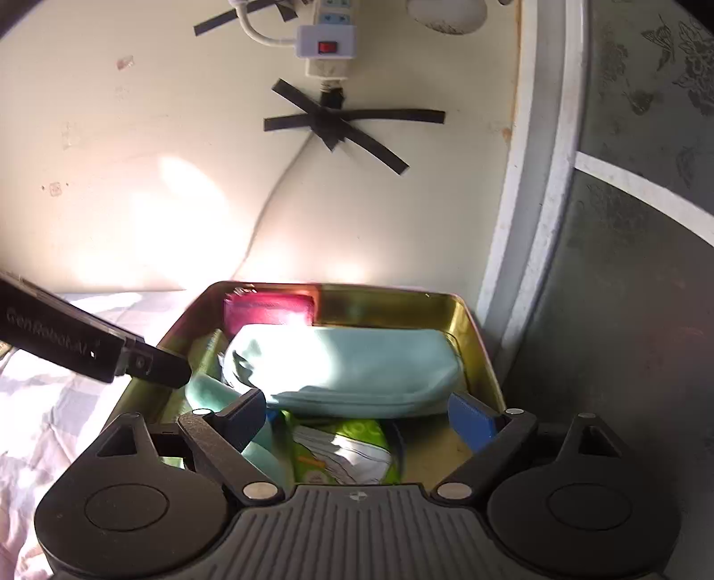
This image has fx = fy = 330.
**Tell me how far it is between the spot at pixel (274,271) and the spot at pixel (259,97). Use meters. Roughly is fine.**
Roughly 0.26 meters

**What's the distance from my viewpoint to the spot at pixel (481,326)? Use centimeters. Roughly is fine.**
Roughly 54 centimeters

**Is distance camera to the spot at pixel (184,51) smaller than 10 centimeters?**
Nope

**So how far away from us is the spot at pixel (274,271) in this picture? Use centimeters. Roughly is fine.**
Roughly 50 centimeters

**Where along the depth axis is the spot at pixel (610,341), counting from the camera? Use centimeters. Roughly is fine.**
Roughly 29 centimeters

